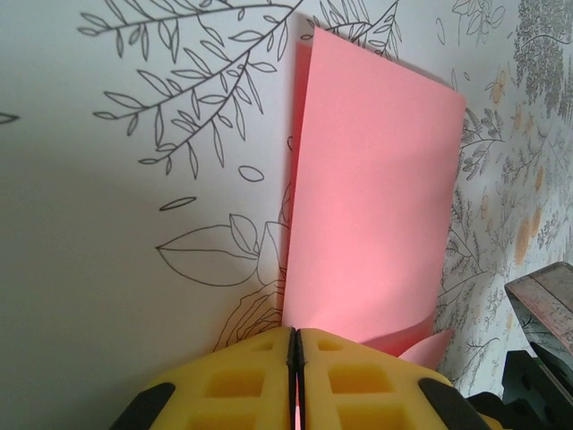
So how far is the spot at (180,316) from the paper located at (376,197), in m? No need to be exact. Leave out the unit.
0.07
Not the pixel distance, the real one: how far is the spot at (502,276) from the spot at (559,253), in m? No need to be exact. Leave out the unit.
0.23
Which is nearer to the camera, would you say: the paper located at (376,197) or the spot at (452,372)?
paper located at (376,197)
quick q: the spot at (559,253) under 0.8 meters from the cam? (Y/N)
Y
What's the distance from my viewpoint to the spot at (422,58), in m? No need to be exact. Leave out the unit.
0.13
Which object lies further away from the lens, the spot at (502,276) or the spot at (149,66)?
spot at (502,276)
